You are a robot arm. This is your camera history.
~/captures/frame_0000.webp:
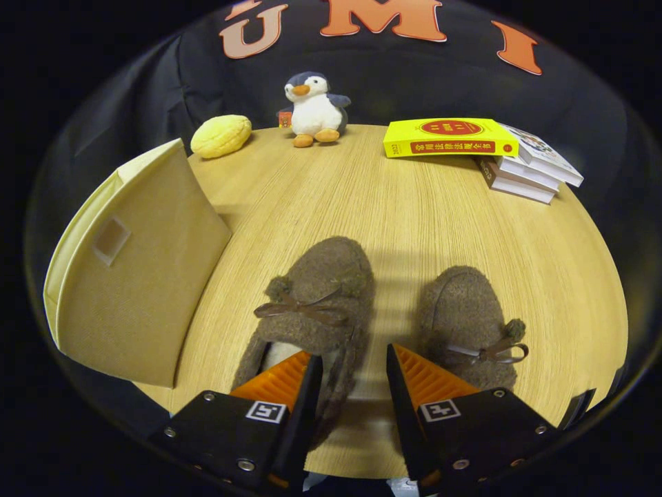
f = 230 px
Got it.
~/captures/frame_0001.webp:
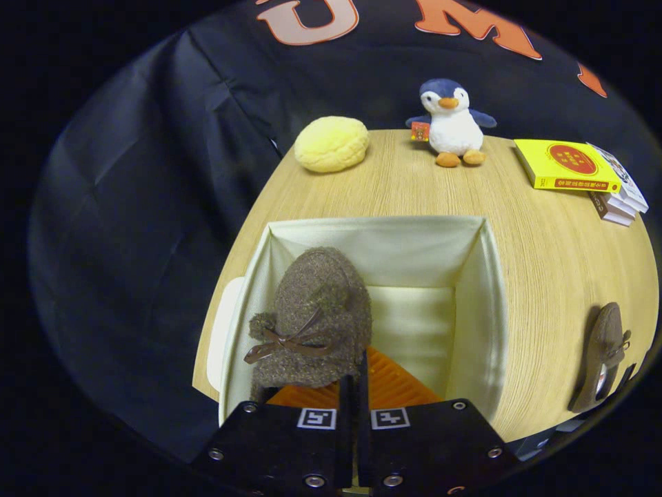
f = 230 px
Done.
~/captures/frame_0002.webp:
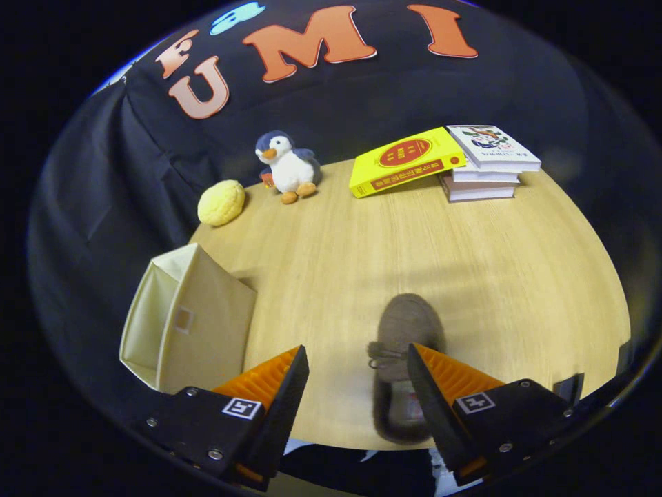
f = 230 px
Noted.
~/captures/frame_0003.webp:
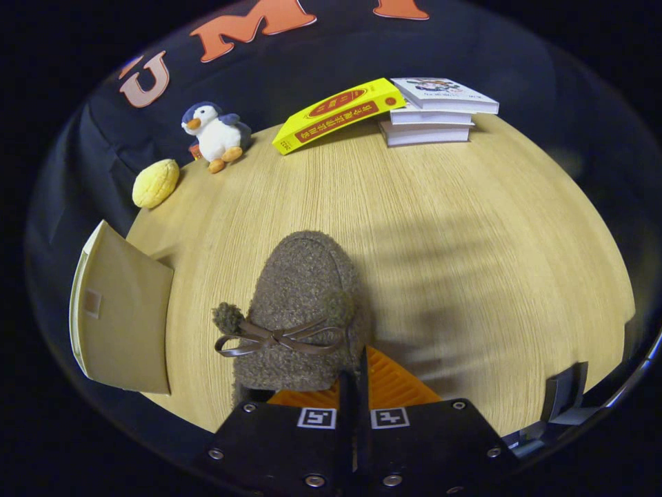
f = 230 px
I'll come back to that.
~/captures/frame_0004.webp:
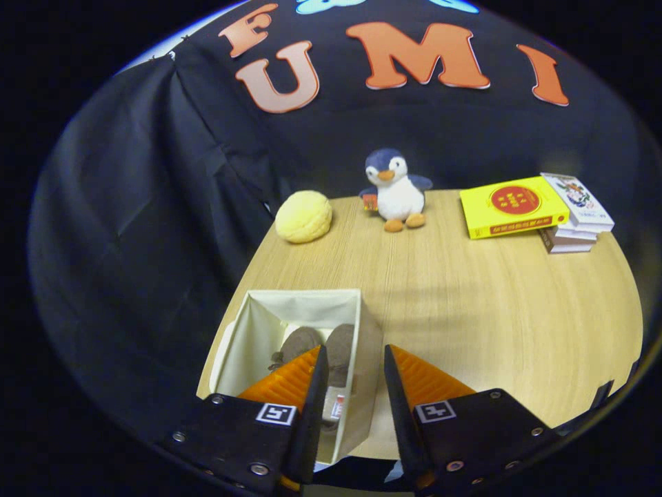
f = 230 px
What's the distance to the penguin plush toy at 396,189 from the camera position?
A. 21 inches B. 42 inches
A.
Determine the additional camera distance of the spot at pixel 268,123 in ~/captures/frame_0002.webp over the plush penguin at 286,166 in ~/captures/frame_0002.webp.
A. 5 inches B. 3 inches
A.
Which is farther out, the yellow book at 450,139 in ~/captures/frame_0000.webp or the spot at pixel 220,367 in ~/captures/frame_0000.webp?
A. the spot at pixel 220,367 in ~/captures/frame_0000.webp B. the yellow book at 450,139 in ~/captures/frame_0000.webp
B.
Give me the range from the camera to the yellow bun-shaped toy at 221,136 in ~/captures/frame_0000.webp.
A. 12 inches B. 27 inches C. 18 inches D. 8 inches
C.
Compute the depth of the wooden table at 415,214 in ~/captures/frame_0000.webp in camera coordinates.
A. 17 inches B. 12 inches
B.
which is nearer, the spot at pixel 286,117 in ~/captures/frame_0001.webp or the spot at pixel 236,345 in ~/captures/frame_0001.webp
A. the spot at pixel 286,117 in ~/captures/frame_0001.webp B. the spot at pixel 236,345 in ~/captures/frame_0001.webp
B.
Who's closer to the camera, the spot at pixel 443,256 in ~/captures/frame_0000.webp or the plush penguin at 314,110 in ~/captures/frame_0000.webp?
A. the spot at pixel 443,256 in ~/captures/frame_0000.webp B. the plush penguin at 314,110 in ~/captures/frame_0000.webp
A.
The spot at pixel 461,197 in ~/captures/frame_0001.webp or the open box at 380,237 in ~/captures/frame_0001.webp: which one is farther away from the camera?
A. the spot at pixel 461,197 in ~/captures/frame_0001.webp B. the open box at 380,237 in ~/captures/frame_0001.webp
A.
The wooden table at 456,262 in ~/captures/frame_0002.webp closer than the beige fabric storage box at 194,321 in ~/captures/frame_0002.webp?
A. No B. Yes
A.
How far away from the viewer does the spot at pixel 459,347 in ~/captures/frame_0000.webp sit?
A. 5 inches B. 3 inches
A.
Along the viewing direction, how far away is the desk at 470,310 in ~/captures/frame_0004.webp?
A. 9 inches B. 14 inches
B.
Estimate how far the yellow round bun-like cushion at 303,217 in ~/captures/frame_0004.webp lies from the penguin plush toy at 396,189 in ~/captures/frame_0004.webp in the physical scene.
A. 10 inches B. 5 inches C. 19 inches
A.
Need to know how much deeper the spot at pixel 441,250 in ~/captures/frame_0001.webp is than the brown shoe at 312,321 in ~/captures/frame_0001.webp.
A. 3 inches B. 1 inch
A.
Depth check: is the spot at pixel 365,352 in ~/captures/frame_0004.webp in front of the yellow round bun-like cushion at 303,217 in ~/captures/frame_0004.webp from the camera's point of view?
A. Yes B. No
A.
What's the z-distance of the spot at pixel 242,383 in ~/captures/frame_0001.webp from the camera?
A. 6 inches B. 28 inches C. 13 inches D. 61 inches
A.
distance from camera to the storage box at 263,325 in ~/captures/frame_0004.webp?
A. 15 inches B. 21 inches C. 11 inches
A.
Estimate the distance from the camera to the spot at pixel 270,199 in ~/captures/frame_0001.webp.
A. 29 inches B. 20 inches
B.
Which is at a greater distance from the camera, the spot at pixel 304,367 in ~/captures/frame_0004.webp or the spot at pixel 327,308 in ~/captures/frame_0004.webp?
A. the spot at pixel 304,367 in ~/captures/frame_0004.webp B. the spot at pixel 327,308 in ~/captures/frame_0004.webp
B.
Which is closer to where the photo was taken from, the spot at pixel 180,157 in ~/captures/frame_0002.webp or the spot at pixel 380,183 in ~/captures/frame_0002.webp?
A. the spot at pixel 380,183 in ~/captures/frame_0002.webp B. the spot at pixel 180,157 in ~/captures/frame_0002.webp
A.
